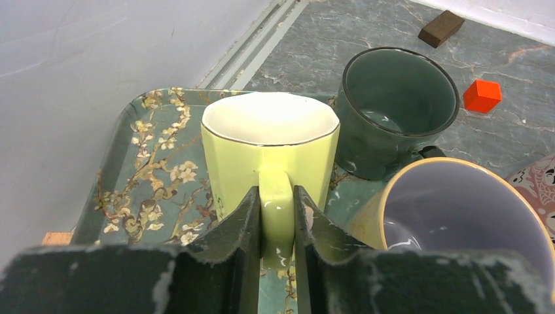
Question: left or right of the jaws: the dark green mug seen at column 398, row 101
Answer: Right.

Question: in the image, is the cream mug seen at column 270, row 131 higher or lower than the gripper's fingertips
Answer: Higher.

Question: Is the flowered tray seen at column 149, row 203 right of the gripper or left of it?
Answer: Left.

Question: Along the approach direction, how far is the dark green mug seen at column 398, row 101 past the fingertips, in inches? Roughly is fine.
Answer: 5 in.

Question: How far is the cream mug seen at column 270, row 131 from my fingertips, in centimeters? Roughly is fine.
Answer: 4 cm.

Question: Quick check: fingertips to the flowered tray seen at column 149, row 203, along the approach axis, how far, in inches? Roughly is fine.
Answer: 2 in.

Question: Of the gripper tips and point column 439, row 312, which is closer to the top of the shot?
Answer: The gripper tips.

